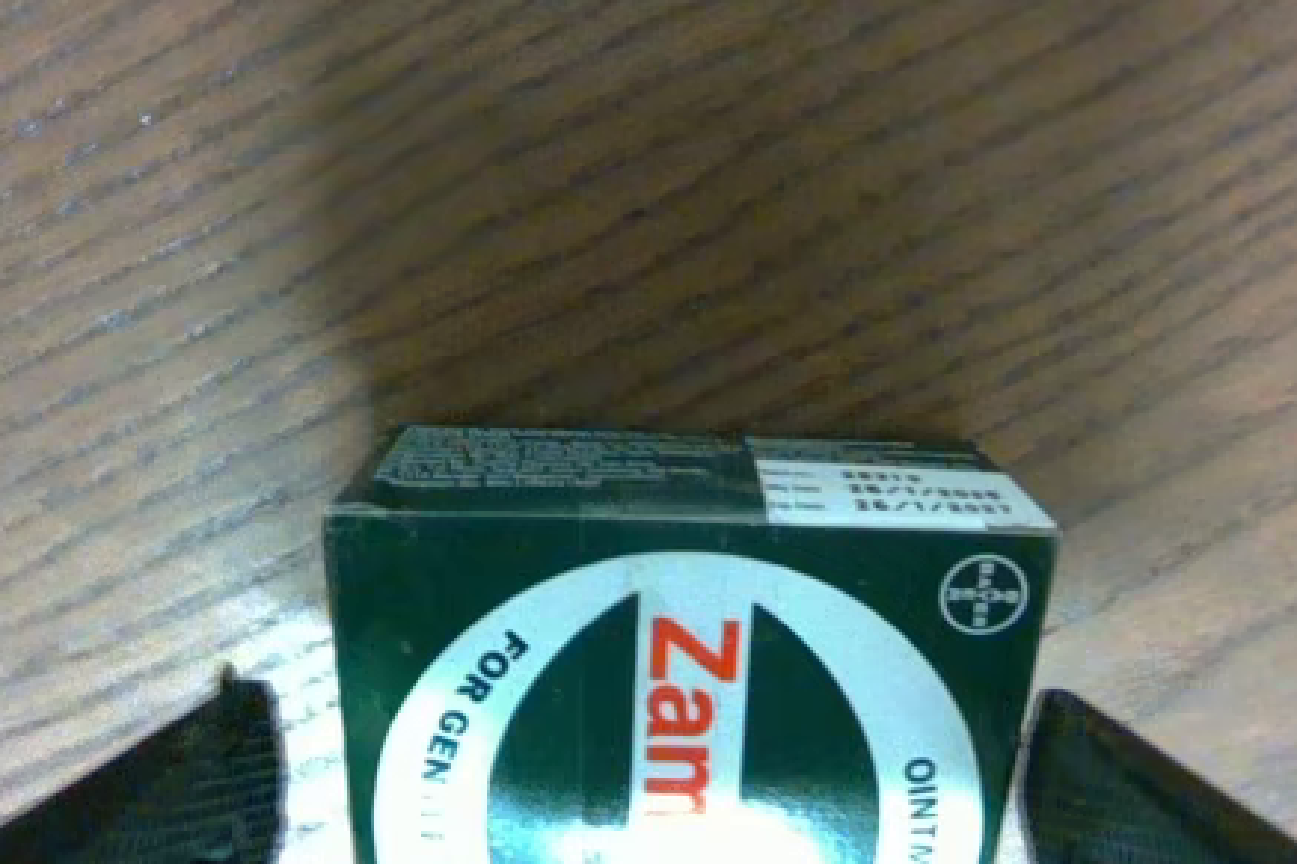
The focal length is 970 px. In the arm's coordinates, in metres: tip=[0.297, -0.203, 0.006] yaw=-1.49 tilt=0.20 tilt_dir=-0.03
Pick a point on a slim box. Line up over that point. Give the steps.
Slim box: at (690, 636)
Where the gripper would land: (647, 765)
Error right in the picture ≈ 0.003 m
Error up in the picture ≈ 0.021 m
Picture right, in the arm's axes = (cos(yaw), sin(yaw)) = (cos(-1.49), sin(-1.49)) = (0.081, -0.997)
Picture up, in the arm's axes = (-sin(yaw), cos(yaw)) = (0.997, 0.081)
Move = error right × picture right + error up × picture up = 0.003 × (0.081, -0.997) + 0.021 × (0.997, 0.081) = (0.021, -0.001) m
Goal = tip + move = (0.297, -0.203) + (0.021, -0.001) = (0.318, -0.204) m
Distance to move = √(0.021² + (-0.001)²) = 0.021 m
Lined up to begin with (within 0.02 m)? 0.021 ≥ 0.02, so no
